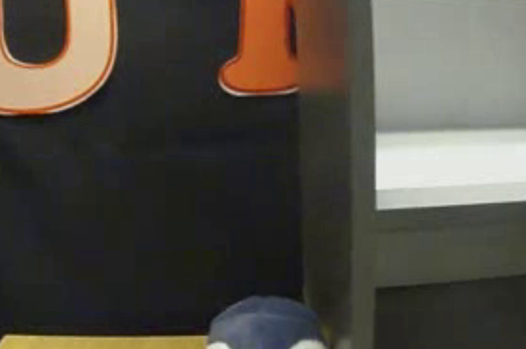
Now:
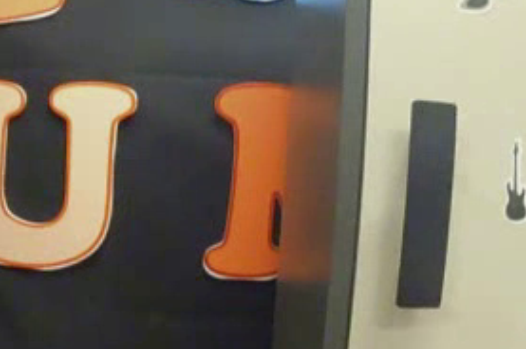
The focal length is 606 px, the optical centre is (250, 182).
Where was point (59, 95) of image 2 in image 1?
out of view
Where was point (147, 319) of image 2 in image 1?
[166, 158]
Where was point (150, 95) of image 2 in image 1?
out of view
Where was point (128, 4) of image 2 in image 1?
out of view
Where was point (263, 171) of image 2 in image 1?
out of view
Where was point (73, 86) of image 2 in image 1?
out of view
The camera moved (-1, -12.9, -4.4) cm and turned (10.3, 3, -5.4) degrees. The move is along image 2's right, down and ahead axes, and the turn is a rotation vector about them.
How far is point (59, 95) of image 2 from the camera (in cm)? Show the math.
Match in image 1: out of view, so can't triangulate
Depth ~ 84.8 cm
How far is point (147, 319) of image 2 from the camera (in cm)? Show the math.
Match in image 1: (166, 158)
Lens distortion: too large to triangulate
Depth ~ 85.0 cm
